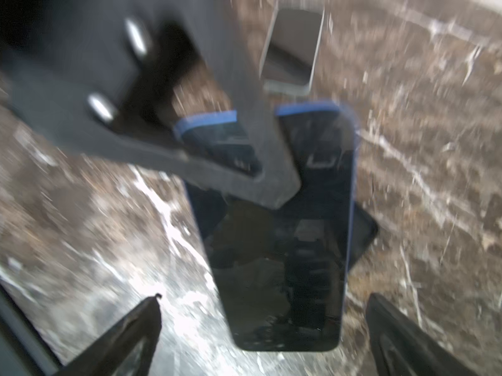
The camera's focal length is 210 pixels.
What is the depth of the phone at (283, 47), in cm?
30.5
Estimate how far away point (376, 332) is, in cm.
8.5
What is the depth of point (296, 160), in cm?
8.1
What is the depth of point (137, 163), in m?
0.069
